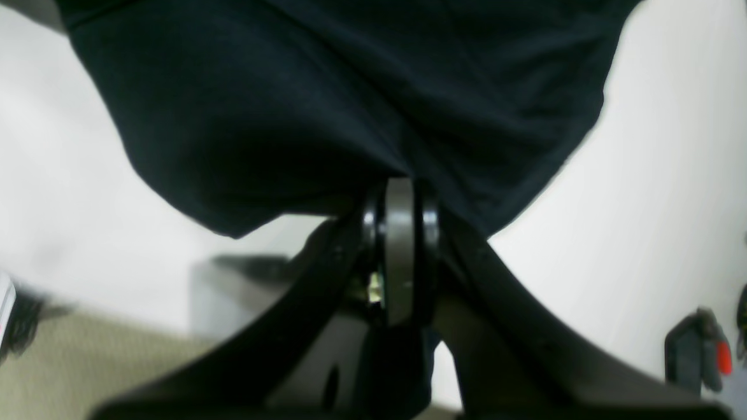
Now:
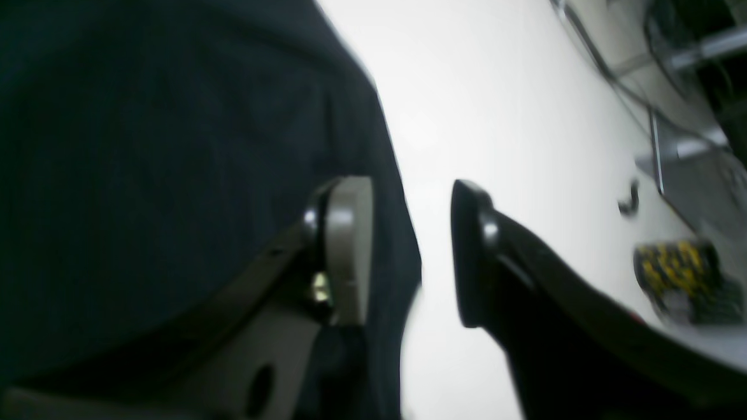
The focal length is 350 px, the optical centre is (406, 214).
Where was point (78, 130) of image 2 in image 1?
out of view
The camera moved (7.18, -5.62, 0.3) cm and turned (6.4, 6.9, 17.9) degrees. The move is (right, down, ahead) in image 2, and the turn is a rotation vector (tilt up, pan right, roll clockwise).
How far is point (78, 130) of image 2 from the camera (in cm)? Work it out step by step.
Same point in image 1: out of view, so can't triangulate
Estimated depth ≈ 16.8 cm
